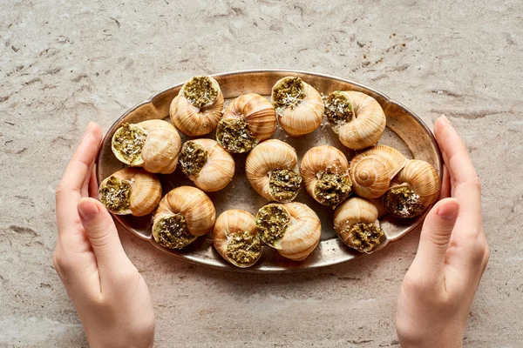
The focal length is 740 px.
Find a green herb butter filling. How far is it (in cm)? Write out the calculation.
Location: (272, 223)
Opposite edges: (268, 244), (276, 204)
Apparent span = sqrt((276 - 268)**2 + (244 - 204)**2) = 41 px
Physical span ~ 2.6 cm
Distance = focal length * physical span / apparent span = 740 * 2.6 / 41 = 46.9 cm
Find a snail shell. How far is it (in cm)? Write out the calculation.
Location: (147, 145)
Opposite edges: (112, 139), (179, 151)
Apparent span = sqrt((179 - 112)**2 + (151 - 139)**2) = 68 px
Physical span ~ 4.4 cm
Distance = focal length * physical span / apparent span = 740 * 4.4 / 68 = 47.9 cm
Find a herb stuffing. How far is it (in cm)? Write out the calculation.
Location: (115, 194)
Opposite edges: (113, 176), (117, 212)
Apparent span = sqrt((117 - 113)**2 + (212 - 176)**2) = 36 px
Physical span ~ 2.4 cm
Distance = focal length * physical span / apparent span = 740 * 2.4 / 36 = 49.3 cm
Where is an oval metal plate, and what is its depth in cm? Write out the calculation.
Location: (241, 190)
Opposite edges: (99, 179), (439, 156)
Apparent span = sqrt((439 - 99)**2 + (179 - 156)**2) = 341 px
Physical span ~ 23.0 cm
Distance = focal length * physical span / apparent span = 740 * 23.0 / 341 = 49.9 cm
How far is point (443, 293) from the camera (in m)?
0.46
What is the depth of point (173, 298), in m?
0.51
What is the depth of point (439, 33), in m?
0.51
